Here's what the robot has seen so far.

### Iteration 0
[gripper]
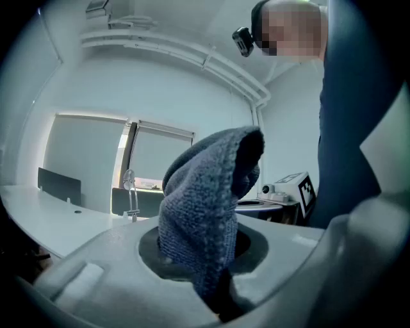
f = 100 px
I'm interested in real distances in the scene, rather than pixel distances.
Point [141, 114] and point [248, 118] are 174.0 cm apart.
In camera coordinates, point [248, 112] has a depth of 168.2 cm.
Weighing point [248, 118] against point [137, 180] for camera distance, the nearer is point [137, 180].

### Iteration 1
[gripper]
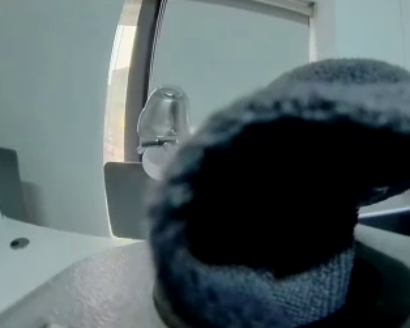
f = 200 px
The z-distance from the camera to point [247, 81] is 77.7 cm.
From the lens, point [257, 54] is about 74.9 cm away.
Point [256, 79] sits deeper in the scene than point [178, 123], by 54.1 cm.
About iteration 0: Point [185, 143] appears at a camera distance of 122.1 cm.
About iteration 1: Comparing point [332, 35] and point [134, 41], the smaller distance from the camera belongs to point [332, 35].
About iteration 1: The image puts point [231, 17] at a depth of 71.7 cm.
